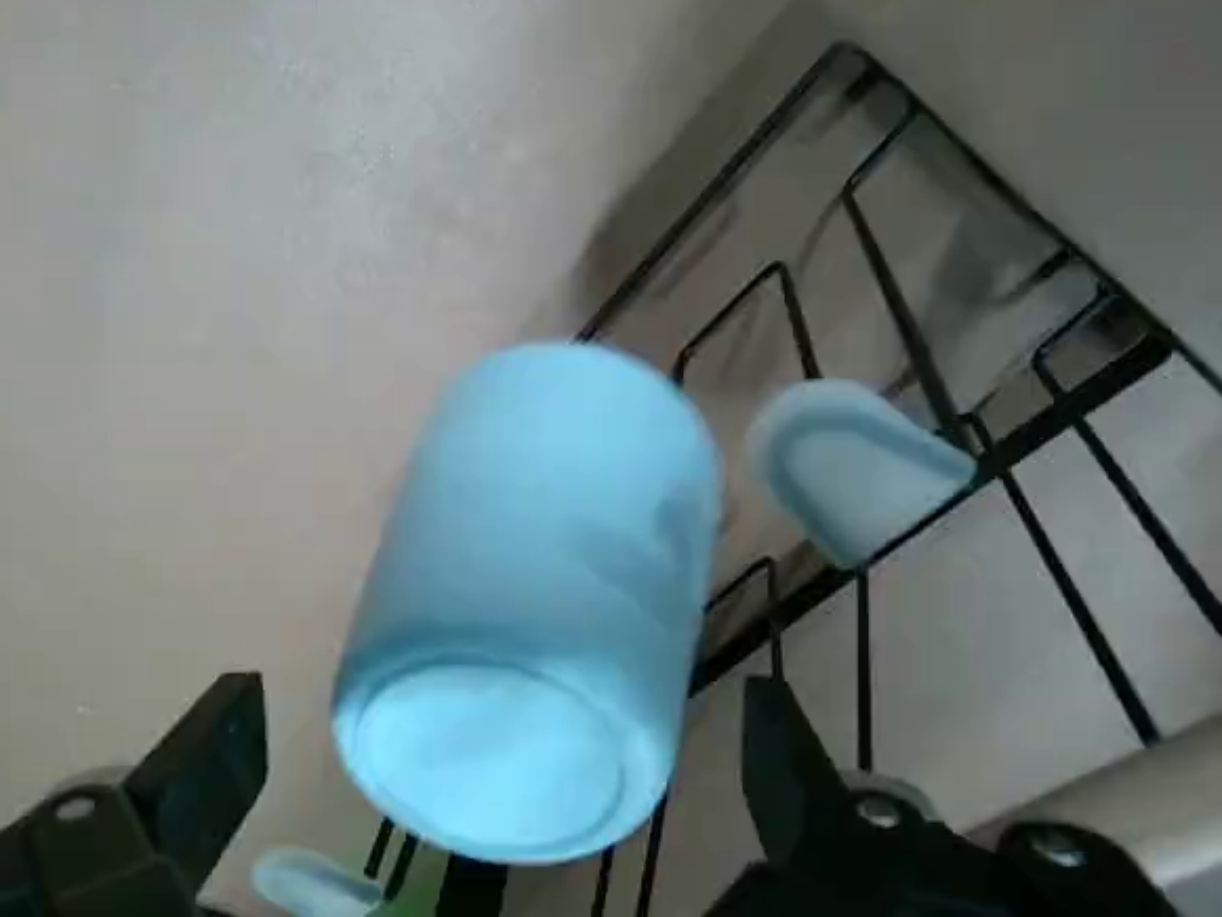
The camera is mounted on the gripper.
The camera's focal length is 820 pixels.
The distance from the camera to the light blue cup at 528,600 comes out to 0.126 m.
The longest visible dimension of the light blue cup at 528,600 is 0.097 m.
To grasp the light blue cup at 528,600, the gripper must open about 0.059 m.
